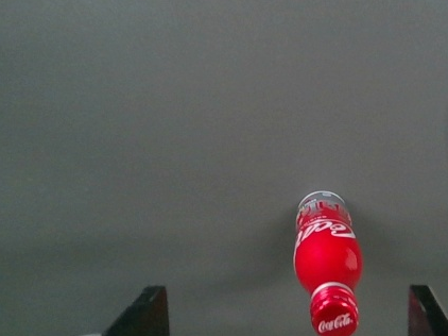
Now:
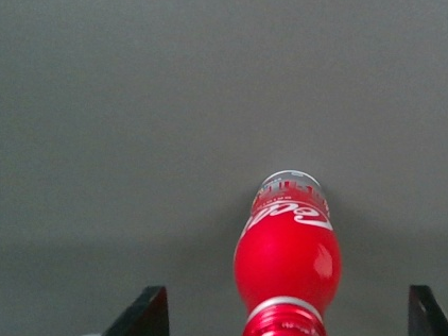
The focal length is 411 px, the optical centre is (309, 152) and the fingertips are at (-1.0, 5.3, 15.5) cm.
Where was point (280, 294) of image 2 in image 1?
[328, 281]
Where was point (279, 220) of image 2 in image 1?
[322, 235]
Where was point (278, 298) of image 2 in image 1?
[328, 283]
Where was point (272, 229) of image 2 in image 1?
[318, 241]
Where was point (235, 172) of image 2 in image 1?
[279, 193]
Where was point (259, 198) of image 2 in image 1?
[302, 215]
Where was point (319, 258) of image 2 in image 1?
[348, 258]
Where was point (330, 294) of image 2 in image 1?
[356, 280]
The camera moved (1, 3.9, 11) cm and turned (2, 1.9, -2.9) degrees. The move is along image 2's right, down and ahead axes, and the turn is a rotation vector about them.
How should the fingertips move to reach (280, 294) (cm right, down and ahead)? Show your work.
In image 1: (328, 281)
Lens distortion: small
With the camera's turn undone = (328, 281) rotated by (-2, -1.9, 2.9) degrees = (308, 297)
Shift in x = 308 - 280 = 28 px
Pixels from centre = 308 - 309 = -1 px
Depth = (focal length · move right - pixels from centre · move ahead) / shift = (411 · 1 - (-1) · 11) / 28 = (411 - (-11)) / 28 = 422 / 28 = 15.1 cm
Right of the camera = (x - centre x) · depth / focal length = (280 - 309) · 15.1 / 411 = -1.1 cm
Down from the camera = (y - centre y) · depth / focal length = (294 - 152) · 15.1 / 411 = 5.2 cm
From the fingertips = (right, down, depth) - fingertips = (-1.1, 5.2, 15.1) - (-1.0, 5.3, 15.5) = (-0.1, -0.1, -0.4) cm
Would the fingertips close on that exact spot? yes
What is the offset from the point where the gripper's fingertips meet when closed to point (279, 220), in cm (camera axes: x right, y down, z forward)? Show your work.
In image 1: (322, 235)
Lens distortion: small
With the camera's turn undone = (322, 235) rotated by (-2, -1.9, 2.9) degrees = (304, 250)
Shift in y = 250 - 220 = 30 px
Pixels from centre = 250 - 152 = 98 px
Depth = (focal length · move down - pixels from centre · move ahead) / shift = (411 · 3.9 - 98 · 11) / 30 = (1602.9 - 1078) / 30 = 524.9 / 30 = 17.5 cm
Right of the camera = (x - centre x) · depth / focal length = (279 - 309) · 17.5 / 411 = -1.3 cm
Down from the camera = (y - centre y) · depth / focal length = (220 - 152) · 17.5 / 411 = 2.9 cm
From the fingertips = (right, down, depth) - fingertips = (-1.3, 2.9, 17.5) - (-1.0, 5.3, 15.5) = (-0.3, -2.4, 2.0) cm
Would the fingertips close on that exact spot? no
